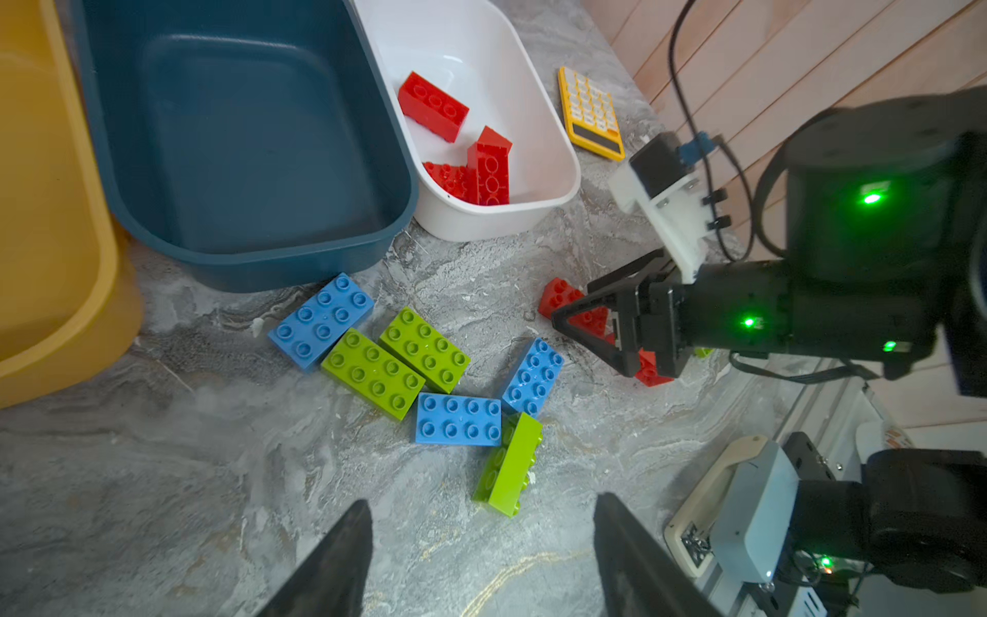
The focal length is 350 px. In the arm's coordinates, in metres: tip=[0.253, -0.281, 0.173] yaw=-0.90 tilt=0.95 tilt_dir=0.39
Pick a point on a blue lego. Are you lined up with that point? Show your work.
Blue lego: pixel (310, 330)
Going straight down, the gripper lands at: (392, 501)
Offset right in the picture ≈ -0.067 m
Offset up in the picture ≈ 0.096 m
Picture right, in the arm's axes = (cos(yaw), sin(yaw)) = (cos(-0.90), sin(-0.90)) = (0.622, -0.783)
Picture up, in the arm's axes = (-sin(yaw), cos(yaw)) = (0.783, 0.622)
Move = offset right × picture right + offset up × picture up = -0.067 × (0.622, -0.783) + 0.096 × (0.783, 0.622) = (0.033, 0.112) m
Target = tip + move = (0.253, -0.281) + (0.033, 0.112) = (0.286, -0.169) m
Length of the move = √(0.033² + 0.112²) = 0.117 m
Lined up (within 0.02 m)? 0.117 ≥ 0.02, so no
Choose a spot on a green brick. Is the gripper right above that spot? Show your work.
Green brick: pixel (358, 363)
Going straight down, the gripper lands at: (392, 501)
Offset right in the picture ≈ -0.034 m
Offset up in the picture ≈ 0.079 m
Picture right, in the arm's axes = (cos(yaw), sin(yaw)) = (cos(-0.90), sin(-0.90)) = (0.622, -0.783)
Picture up, in the arm's axes = (-sin(yaw), cos(yaw)) = (0.783, 0.622)
Move = offset right × picture right + offset up × picture up = -0.034 × (0.622, -0.783) + 0.079 × (0.783, 0.622) = (0.041, 0.076) m
Target = tip + move = (0.253, -0.281) + (0.041, 0.076) = (0.294, -0.205) m
Length of the move = √(0.041² + 0.076²) = 0.086 m
Lined up (within 0.02 m)? 0.086 ≥ 0.02, so no
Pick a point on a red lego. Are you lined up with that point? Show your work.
Red lego: pixel (430, 106)
Going straight down, the gripper lands at: (392, 501)
Offset right in the picture ≈ -0.003 m
Offset up in the picture ≈ 0.321 m
Picture right, in the arm's axes = (cos(yaw), sin(yaw)) = (cos(-0.90), sin(-0.90)) = (0.622, -0.783)
Picture up, in the arm's axes = (-sin(yaw), cos(yaw)) = (0.783, 0.622)
Move = offset right × picture right + offset up × picture up = -0.003 × (0.622, -0.783) + 0.321 × (0.783, 0.622) = (0.249, 0.202) m
Target = tip + move = (0.253, -0.281) + (0.249, 0.202) = (0.502, -0.079) m
Length of the move = √(0.249² + 0.202²) = 0.321 m
Lined up (within 0.02 m)? 0.321 ≥ 0.02, so no
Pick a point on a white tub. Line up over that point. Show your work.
White tub: pixel (454, 41)
Going straight down, the gripper lands at: (392, 501)
Offset right in the picture ≈ 0.017 m
Offset up in the picture ≈ 0.427 m
Picture right, in the arm's axes = (cos(yaw), sin(yaw)) = (cos(-0.90), sin(-0.90)) = (0.622, -0.783)
Picture up, in the arm's axes = (-sin(yaw), cos(yaw)) = (0.783, 0.622)
Move = offset right × picture right + offset up × picture up = 0.017 × (0.622, -0.783) + 0.427 × (0.783, 0.622) = (0.345, 0.252) m
Target = tip + move = (0.253, -0.281) + (0.345, 0.252) = (0.598, -0.029) m
Length of the move = √(0.345² + 0.252²) = 0.427 m
Already lined up (within 0.02 m)? 0.427 ≥ 0.02, so no
